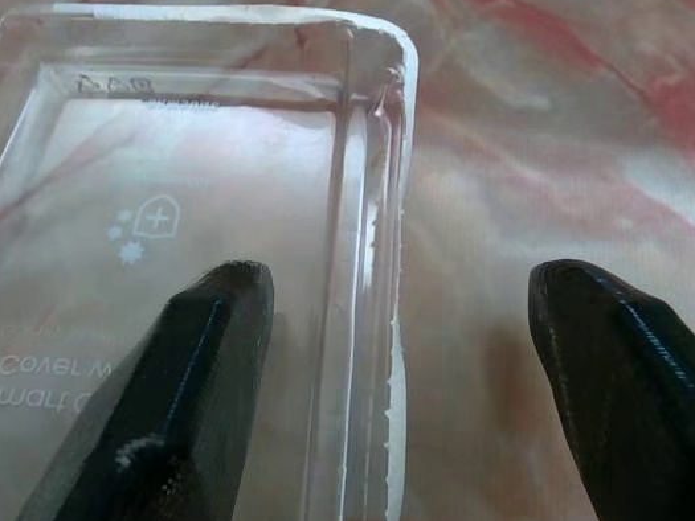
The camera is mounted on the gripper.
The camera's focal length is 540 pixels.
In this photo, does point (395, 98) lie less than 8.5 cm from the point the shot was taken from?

No

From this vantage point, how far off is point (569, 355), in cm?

About 8.8 cm from the camera.

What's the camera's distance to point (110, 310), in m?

0.120 m.

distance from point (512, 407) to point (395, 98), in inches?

The distance is about 3.3 in.

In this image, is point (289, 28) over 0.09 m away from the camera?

Yes

